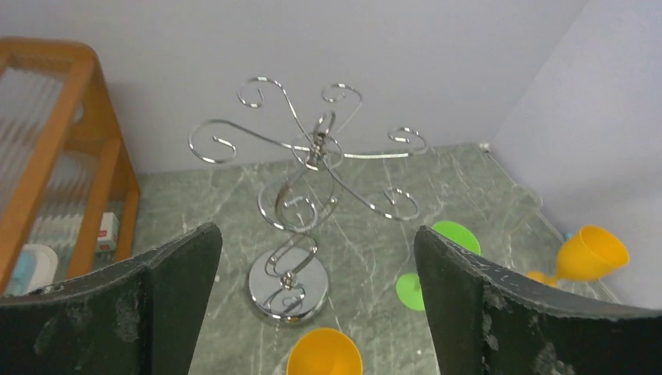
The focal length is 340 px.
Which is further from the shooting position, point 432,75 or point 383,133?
point 383,133

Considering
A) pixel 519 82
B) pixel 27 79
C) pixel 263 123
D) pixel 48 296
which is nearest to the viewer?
pixel 48 296

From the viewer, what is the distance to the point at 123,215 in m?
0.594

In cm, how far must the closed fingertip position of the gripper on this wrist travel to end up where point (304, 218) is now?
55.1

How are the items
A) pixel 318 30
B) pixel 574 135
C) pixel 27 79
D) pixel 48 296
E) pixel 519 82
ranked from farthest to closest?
pixel 519 82 → pixel 574 135 → pixel 318 30 → pixel 27 79 → pixel 48 296

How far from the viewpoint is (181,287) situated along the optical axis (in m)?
0.110

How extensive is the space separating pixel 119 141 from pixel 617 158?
3.185 ft

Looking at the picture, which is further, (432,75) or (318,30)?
(432,75)

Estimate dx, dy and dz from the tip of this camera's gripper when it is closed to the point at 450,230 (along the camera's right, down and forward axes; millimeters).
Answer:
(198, 47, 386)

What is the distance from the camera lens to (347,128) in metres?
0.800

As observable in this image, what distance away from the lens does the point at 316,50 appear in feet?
2.052

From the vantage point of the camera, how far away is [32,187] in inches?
11.60

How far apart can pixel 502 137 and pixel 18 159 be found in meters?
1.054

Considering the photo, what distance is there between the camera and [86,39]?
0.496 meters

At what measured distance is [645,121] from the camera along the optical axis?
0.666m

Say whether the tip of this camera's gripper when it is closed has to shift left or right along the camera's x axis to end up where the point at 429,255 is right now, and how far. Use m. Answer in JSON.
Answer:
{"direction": "right", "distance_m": 0.043}

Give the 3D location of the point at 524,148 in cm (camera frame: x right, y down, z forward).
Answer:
(53.5, -11.4, 91.8)

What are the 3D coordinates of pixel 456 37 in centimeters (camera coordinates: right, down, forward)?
(26.4, -31.8, 69.8)

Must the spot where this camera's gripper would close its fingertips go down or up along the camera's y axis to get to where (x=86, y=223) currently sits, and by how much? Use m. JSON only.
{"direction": "down", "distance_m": 0.026}

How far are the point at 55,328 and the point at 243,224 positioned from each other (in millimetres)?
610

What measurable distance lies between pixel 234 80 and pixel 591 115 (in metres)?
0.780

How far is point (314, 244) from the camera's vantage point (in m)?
0.658

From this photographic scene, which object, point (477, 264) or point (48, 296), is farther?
point (477, 264)

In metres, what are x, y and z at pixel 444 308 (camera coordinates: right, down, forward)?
(0.037, 0.038, 0.109)

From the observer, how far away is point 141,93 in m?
0.581

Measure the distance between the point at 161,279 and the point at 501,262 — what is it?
0.758m

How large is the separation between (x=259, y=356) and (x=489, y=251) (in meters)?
0.518
